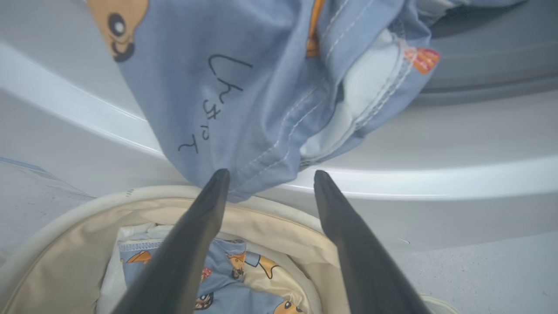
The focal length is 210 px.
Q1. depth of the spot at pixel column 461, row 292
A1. roughly 431 millimetres

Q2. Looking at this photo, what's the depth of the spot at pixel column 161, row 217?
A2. roughly 239 millimetres

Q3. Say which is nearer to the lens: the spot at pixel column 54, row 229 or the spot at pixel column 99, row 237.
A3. the spot at pixel column 54, row 229

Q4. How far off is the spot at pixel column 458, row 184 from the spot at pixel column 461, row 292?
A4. roughly 457 millimetres

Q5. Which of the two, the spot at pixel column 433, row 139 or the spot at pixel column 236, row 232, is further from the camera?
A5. the spot at pixel column 236, row 232

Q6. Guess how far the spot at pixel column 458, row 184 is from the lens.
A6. roughly 162 millimetres

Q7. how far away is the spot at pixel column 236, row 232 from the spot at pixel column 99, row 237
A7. roughly 142 millimetres

